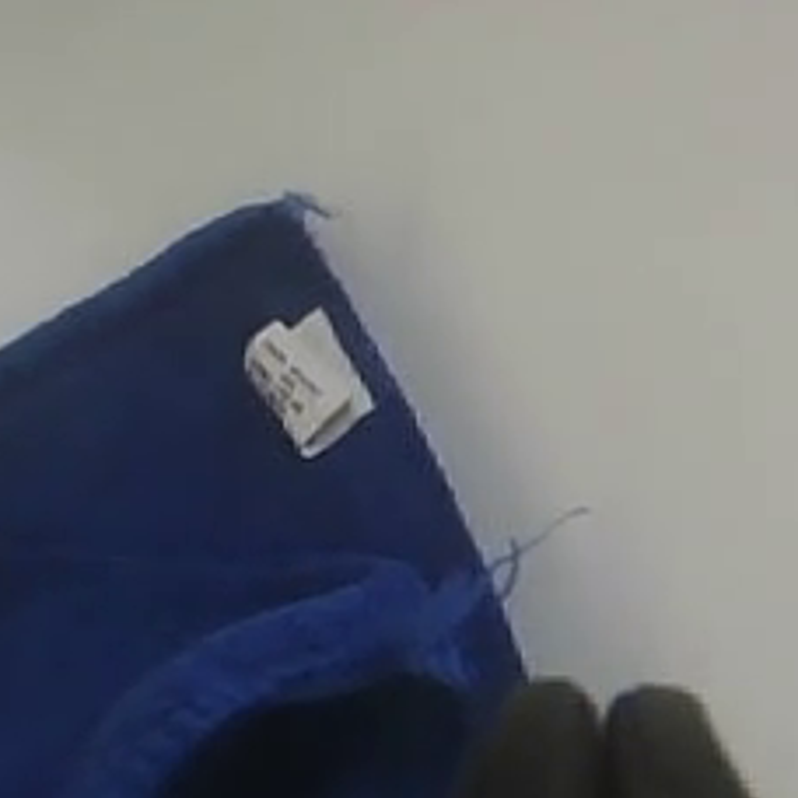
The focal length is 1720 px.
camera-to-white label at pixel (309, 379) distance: 33.5 centimeters.
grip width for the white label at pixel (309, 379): 1.8 centimeters.
